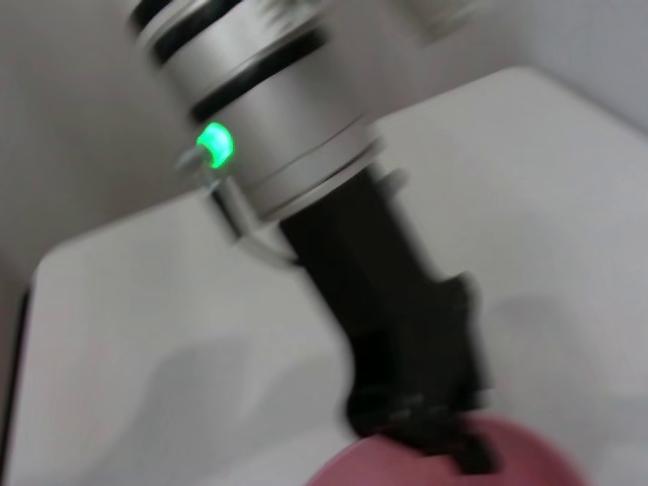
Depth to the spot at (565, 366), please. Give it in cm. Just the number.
42.5
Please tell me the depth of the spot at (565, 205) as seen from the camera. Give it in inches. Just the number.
21.4
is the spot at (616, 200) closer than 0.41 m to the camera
no
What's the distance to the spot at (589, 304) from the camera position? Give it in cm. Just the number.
45.9
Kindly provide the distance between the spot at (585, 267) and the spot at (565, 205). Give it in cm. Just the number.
7.9
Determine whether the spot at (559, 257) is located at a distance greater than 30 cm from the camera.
yes
